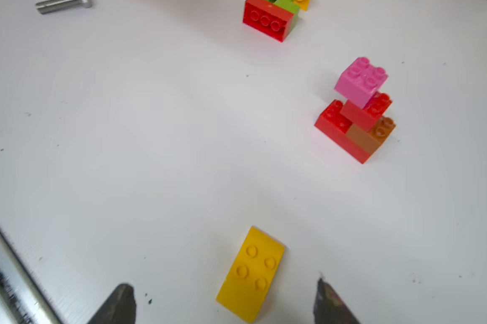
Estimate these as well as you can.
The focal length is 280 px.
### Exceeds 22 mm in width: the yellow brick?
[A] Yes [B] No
A

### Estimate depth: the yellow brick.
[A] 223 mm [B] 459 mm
A

